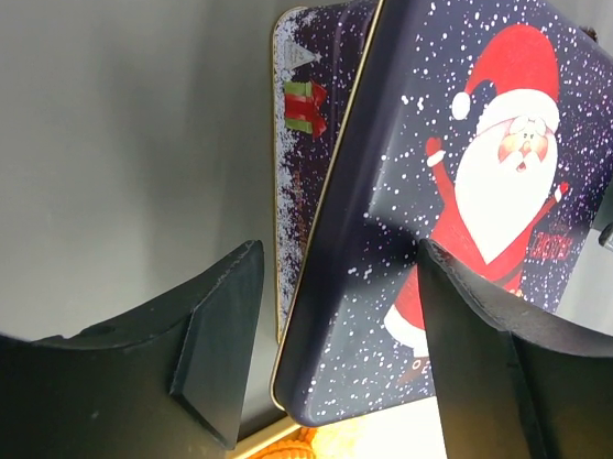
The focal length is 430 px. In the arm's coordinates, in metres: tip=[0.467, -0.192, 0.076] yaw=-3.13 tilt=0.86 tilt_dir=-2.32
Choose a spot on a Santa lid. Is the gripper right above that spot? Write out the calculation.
Santa lid: at (520, 62)
Where the gripper would land: (338, 250)
Error right in the image ≈ 0.067 m
Error up in the image ≈ 0.062 m
Image right, in the arm's axes = (cos(yaw), sin(yaw)) = (cos(-3.13), sin(-3.13)) = (-1.000, -0.012)
Image up, in the arm's axes = (-sin(yaw), cos(yaw)) = (0.012, -1.000)
Move = error right × image right + error up × image up = 0.067 × (-1.000, -0.012) + 0.062 × (0.012, -1.000) = (-0.066, -0.063) m
New position = tip + move = (0.467, -0.192) + (-0.066, -0.063) = (0.401, -0.255) m
Distance to move = √((-0.066)² + (-0.063)²) = 0.091 m
Lined up (within 0.02 m)? 0.091 ≥ 0.02, so no
